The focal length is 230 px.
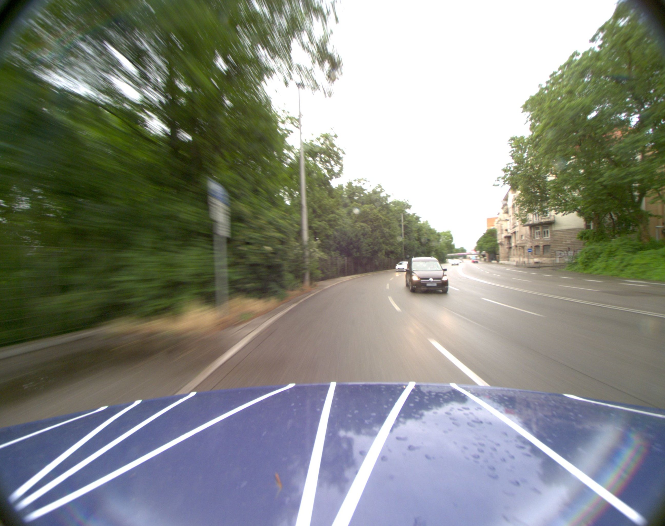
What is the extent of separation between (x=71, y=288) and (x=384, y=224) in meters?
37.9

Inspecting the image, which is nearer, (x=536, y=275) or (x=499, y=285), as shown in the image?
(x=499, y=285)

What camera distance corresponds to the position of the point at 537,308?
8.06 m

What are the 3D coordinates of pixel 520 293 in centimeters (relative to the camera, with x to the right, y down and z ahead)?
(925, 136, 1156)

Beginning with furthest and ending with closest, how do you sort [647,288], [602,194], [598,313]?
1. [602,194]
2. [647,288]
3. [598,313]

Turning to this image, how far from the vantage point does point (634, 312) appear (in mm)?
7186

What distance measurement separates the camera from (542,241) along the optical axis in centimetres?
4279

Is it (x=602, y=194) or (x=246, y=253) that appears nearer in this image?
(x=246, y=253)

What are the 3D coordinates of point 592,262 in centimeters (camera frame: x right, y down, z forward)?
(2626, -31, 2371)

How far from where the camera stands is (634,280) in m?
16.7

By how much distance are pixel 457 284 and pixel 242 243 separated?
47.8 ft

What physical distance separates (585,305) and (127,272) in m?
15.3

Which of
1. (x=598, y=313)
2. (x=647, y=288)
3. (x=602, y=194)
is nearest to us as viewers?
(x=598, y=313)

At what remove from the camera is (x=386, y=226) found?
4326 cm

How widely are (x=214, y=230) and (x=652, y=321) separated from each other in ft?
40.5

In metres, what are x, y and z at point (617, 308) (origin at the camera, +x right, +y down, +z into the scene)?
(9.56, 1.45, 7.88)

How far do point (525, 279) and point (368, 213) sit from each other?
2181 centimetres

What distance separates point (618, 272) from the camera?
19185 millimetres

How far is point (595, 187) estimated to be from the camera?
764 inches

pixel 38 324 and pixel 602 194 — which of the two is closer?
pixel 38 324

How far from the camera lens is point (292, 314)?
25.7ft

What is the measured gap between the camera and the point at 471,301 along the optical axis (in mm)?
9595

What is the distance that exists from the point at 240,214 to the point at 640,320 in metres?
11.8
